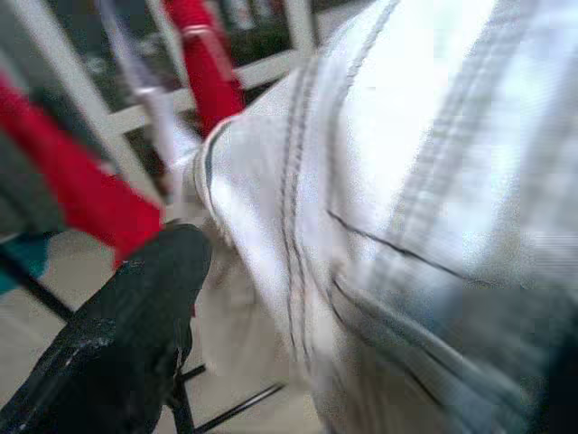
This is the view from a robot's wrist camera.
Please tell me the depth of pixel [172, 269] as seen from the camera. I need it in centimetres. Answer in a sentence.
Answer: From the viewpoint of this photo, pixel [172, 269] is 7.7 cm away.
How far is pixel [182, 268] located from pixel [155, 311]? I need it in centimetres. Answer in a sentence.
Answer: The distance separating pixel [182, 268] and pixel [155, 311] is roughly 1.4 cm.
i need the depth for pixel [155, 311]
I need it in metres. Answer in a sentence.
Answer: Pixel [155, 311] lies at roughly 0.069 m from the camera.
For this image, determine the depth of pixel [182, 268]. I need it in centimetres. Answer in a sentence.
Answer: The camera is separated from pixel [182, 268] by 8.2 cm.
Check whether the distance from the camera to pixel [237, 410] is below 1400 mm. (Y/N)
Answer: Y.
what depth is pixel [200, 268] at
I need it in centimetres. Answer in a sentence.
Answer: The z-distance from the camera to pixel [200, 268] is 9.3 cm.
